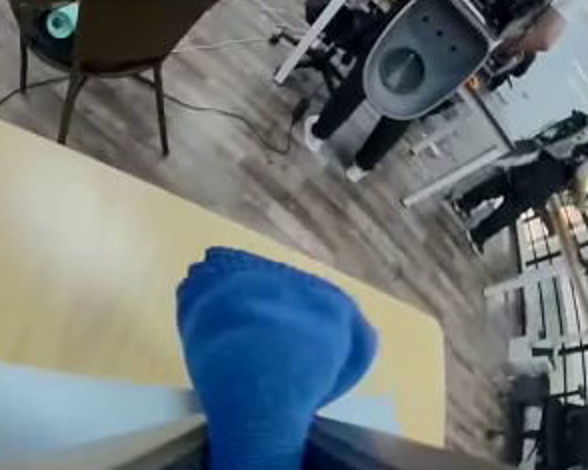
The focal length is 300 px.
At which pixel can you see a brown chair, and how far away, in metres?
column 111, row 13, 0.479 m
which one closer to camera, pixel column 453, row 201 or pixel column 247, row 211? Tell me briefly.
That would be pixel column 247, row 211.
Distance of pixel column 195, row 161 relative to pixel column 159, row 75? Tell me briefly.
About 0.451 m, straight-line.
